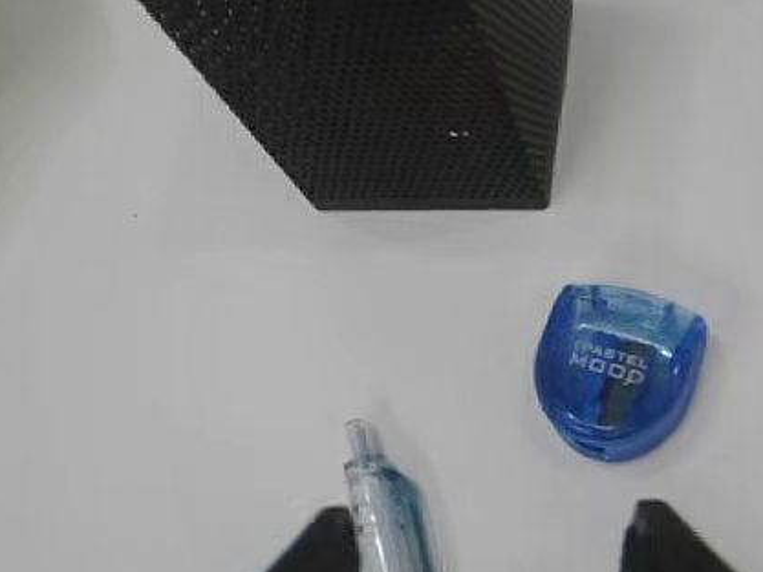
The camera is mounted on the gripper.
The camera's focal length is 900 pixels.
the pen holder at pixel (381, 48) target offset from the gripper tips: left: 2.0 cm / up: 5.1 cm / forward: 10.3 cm
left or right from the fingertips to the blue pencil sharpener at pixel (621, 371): right
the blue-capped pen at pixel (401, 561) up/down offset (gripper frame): down: 6.2 cm
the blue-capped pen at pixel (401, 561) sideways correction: left: 1.8 cm
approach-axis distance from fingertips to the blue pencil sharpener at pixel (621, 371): 8.6 cm
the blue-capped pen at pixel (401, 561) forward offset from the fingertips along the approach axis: 7.3 cm
